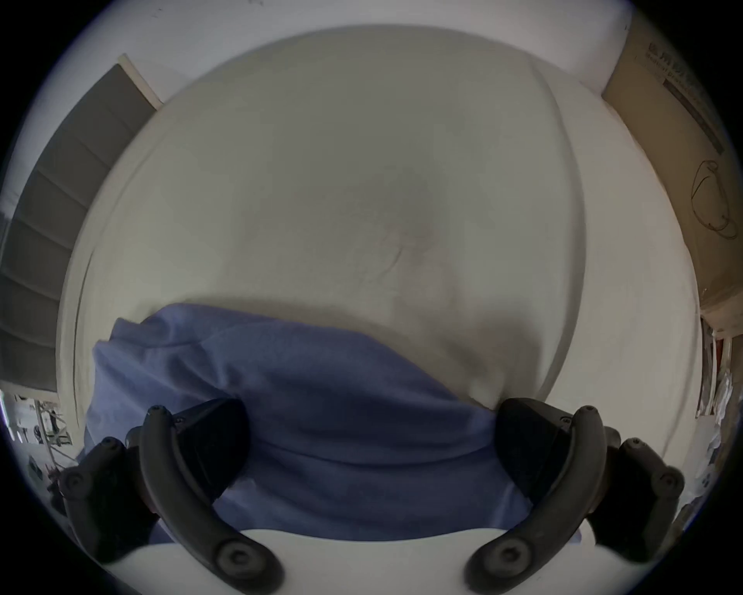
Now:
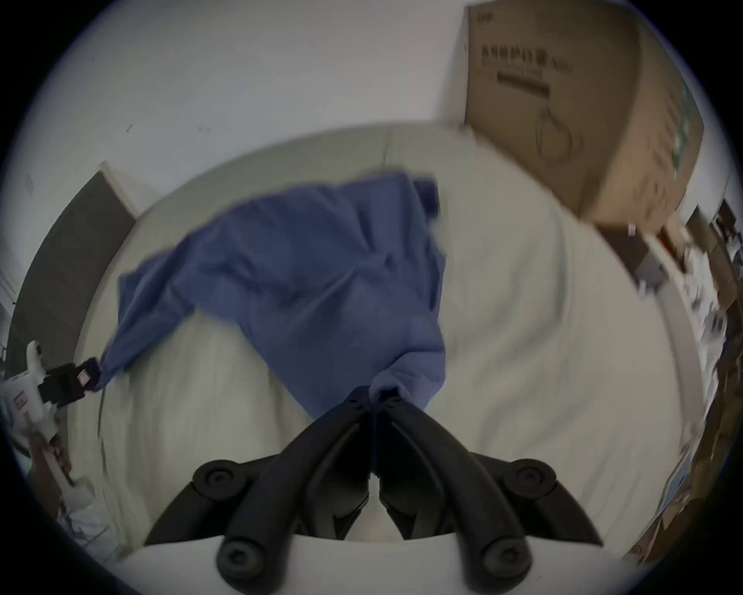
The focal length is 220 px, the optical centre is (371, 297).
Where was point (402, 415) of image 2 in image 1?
on the gripper
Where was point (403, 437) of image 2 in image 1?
on the gripper
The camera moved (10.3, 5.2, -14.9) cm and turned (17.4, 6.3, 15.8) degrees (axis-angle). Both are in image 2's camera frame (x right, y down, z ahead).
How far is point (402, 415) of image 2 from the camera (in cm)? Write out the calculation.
Same point in image 1: it moves with the camera, so can't triangulate
Depth ≈ 7.5 cm
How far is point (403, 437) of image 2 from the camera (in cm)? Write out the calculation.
Same point in image 1: it moves with the camera, so can't triangulate
Depth ≈ 6.7 cm
